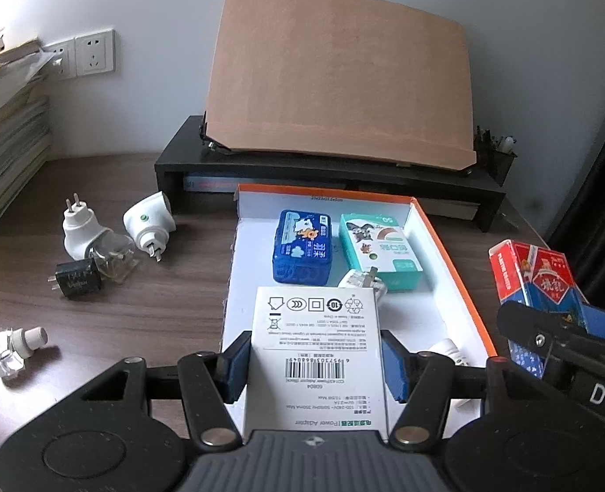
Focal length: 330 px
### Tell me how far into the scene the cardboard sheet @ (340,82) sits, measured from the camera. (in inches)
Depth: 16.0 inches.

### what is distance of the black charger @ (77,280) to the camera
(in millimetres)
It's roughly 279 millimetres from the lens.

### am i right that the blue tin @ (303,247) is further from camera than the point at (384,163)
No

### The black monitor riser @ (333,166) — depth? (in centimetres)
Around 39.6 centimetres.

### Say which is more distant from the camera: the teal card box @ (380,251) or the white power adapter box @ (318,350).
The teal card box, by depth.

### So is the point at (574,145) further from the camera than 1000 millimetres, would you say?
No

